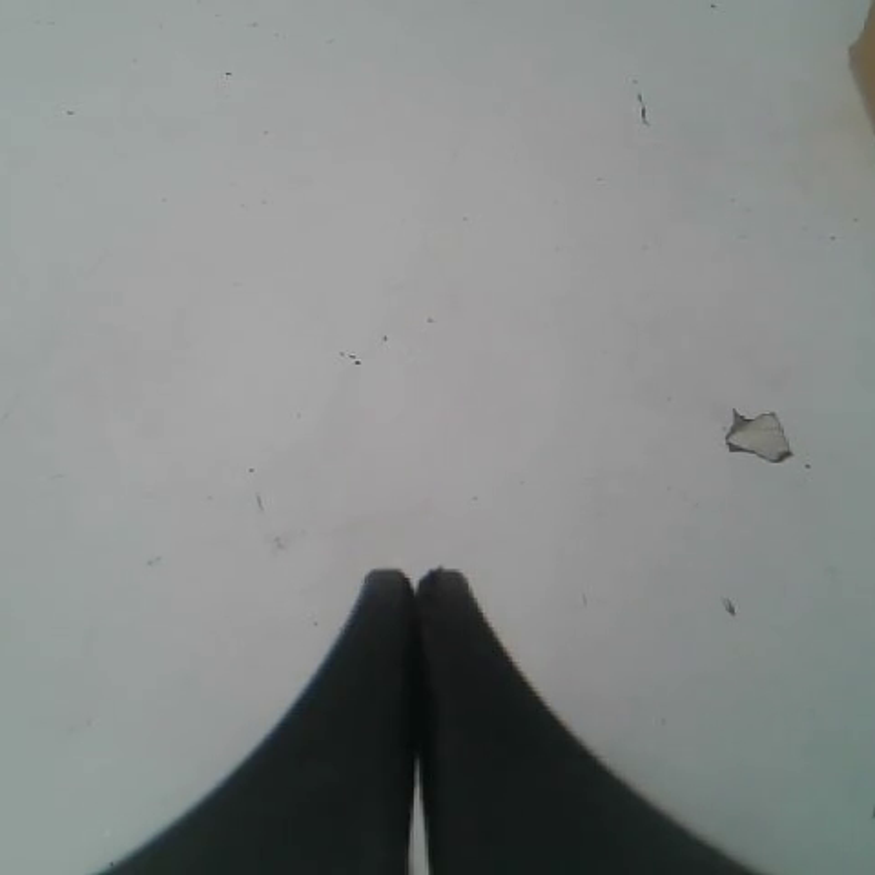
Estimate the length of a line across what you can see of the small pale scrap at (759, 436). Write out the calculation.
Real size ≈ 1.8 cm
Edges: (728, 435), (784, 438)
Size in pixels = √((784 - 728)² + (438 - 435)²) = 56 px
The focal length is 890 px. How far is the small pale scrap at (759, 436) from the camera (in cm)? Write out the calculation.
Distance from the camera = focal length · real size / size in pixels = 890 · 1.8 / 56 = 28.6 cm
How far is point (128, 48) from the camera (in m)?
0.456
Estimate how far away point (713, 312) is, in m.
0.336
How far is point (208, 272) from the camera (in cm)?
34.1
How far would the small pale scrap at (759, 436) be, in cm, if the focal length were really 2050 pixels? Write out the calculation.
Distance from the camera = focal length · real size / size in pixels = 2050 · 1.8 / 56 = 65.9 cm
